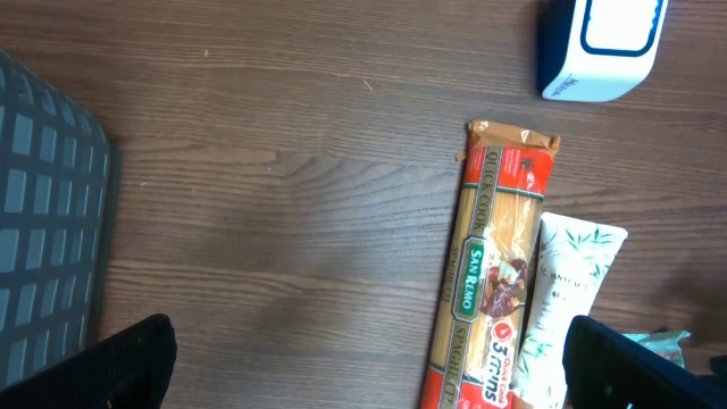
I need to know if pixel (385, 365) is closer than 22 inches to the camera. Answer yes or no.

yes

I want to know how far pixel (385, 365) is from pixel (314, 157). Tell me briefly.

I get 8.9 inches.

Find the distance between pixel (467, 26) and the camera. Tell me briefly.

Somewhere near 16.1 inches.

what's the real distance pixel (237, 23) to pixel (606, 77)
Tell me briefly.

I get 14.9 inches.

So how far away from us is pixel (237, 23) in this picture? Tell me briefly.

15.4 inches or so.

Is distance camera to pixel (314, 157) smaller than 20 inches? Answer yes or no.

yes

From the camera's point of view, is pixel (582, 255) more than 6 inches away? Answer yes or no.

yes

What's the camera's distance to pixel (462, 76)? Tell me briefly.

15.9 inches, roughly.

